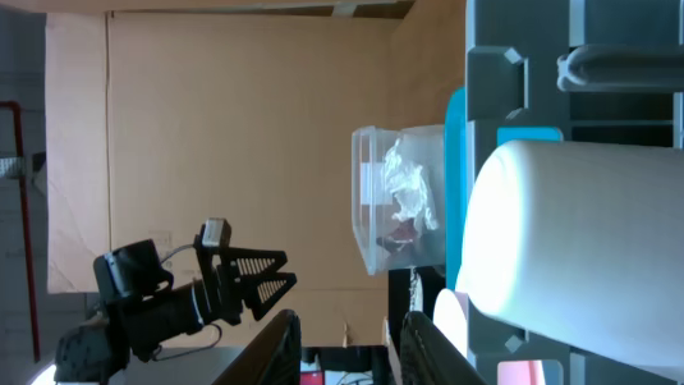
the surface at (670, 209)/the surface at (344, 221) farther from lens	surface at (344, 221)
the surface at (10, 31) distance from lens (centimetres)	359
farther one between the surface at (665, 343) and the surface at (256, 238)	surface at (256, 238)
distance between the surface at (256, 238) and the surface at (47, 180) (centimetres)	57
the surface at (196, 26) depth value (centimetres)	108
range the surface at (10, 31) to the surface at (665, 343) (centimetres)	480
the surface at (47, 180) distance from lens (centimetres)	110
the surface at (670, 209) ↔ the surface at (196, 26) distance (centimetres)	117
